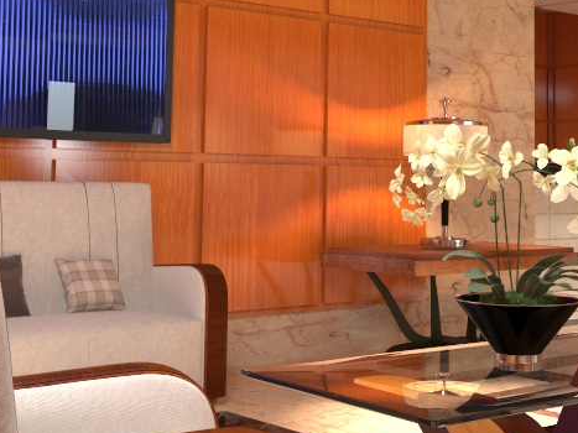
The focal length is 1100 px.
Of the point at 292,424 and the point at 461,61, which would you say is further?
the point at 461,61

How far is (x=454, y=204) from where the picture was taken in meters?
6.77

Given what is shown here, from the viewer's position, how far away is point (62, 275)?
475 centimetres

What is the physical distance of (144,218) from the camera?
5.08 metres

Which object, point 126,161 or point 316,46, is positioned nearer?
point 126,161

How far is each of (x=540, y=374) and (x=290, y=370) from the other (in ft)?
1.99

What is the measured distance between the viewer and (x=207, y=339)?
15.6 feet

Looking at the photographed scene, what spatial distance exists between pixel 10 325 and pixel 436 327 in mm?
2256

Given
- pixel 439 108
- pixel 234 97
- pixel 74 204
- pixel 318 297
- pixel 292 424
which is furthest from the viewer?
pixel 439 108

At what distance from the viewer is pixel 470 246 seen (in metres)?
6.04

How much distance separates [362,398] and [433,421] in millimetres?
244

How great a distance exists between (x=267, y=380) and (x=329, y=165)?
353cm

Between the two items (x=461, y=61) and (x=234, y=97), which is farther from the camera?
(x=461, y=61)

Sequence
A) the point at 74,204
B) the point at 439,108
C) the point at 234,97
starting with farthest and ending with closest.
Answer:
the point at 439,108, the point at 234,97, the point at 74,204

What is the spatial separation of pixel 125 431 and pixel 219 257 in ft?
11.8

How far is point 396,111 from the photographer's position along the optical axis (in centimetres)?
639

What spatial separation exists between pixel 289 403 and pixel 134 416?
2815 millimetres

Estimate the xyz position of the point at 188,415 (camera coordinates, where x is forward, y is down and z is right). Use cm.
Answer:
(214, 37, -18)

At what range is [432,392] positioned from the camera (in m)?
2.46

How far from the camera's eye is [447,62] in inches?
264

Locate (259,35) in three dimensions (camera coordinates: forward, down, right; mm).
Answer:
(5771, -958, -160)

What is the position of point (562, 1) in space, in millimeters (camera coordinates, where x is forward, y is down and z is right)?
(11568, -2313, 2967)

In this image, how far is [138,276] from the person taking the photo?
502 centimetres
